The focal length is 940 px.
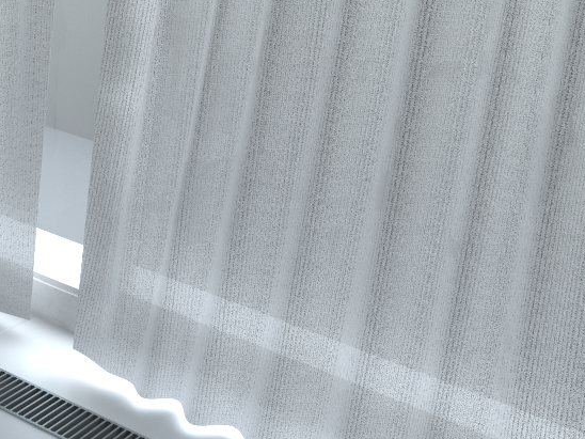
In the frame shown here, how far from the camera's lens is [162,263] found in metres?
1.98

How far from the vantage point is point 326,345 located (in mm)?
1868

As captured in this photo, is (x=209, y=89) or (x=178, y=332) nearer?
(x=209, y=89)

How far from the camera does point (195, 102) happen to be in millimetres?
1851

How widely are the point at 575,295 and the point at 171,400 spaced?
0.91m

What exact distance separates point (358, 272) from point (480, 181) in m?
0.32

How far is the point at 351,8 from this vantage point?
63.8 inches

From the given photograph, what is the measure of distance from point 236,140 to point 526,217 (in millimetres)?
574

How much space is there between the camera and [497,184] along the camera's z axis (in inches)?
63.3

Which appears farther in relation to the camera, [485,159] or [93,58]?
[93,58]

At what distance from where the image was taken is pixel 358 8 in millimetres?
1621

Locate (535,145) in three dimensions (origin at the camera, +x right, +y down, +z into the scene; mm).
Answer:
(402, -123, 1581)

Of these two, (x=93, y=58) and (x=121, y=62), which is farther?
(x=93, y=58)

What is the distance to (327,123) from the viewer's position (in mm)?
1696

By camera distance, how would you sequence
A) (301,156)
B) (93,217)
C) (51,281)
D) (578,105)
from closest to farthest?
(578,105) < (301,156) < (93,217) < (51,281)

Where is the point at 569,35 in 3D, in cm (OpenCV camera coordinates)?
(43, -28, 145)

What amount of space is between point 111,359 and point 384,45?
0.91 metres

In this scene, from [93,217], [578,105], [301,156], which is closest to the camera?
[578,105]

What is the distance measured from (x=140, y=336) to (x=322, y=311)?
44cm

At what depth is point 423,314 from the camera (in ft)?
5.77

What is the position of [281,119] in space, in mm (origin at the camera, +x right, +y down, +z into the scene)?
(-21, -186, 1747)

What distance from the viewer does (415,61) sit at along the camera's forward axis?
5.15 ft

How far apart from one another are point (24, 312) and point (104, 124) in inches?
21.9
